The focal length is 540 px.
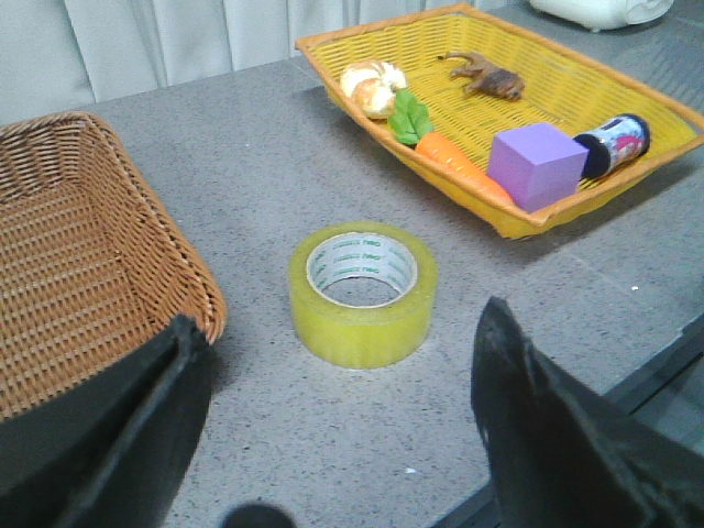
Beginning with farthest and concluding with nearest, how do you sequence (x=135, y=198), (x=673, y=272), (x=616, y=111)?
(x=616, y=111), (x=673, y=272), (x=135, y=198)

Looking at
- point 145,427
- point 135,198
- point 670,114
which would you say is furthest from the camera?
point 670,114

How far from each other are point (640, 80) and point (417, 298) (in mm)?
589

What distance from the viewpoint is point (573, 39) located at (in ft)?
2.892

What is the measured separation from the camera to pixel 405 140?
0.566 metres

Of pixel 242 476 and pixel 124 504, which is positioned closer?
pixel 124 504

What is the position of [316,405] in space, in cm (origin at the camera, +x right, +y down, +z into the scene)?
(-2.5, 11.2, 36.5)

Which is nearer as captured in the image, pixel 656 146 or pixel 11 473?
pixel 11 473

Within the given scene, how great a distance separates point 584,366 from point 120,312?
0.341 metres

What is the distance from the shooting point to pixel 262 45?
77.9cm

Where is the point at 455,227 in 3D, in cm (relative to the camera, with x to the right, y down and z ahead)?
(9.7, -1.2, 50.6)

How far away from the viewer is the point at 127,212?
1.438 ft

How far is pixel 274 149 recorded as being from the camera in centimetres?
61.4

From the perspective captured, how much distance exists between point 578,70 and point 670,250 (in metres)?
0.262

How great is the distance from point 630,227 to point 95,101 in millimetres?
638

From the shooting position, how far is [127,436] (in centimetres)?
7.7

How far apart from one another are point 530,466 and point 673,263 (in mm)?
457

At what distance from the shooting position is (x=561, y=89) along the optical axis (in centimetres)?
65.6

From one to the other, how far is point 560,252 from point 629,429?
16.96 inches

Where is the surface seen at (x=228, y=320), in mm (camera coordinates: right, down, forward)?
(-97, 63, 419)

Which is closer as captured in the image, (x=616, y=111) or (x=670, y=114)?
(x=670, y=114)

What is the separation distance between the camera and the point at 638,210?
528 millimetres

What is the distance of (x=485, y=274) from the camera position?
46.0 centimetres
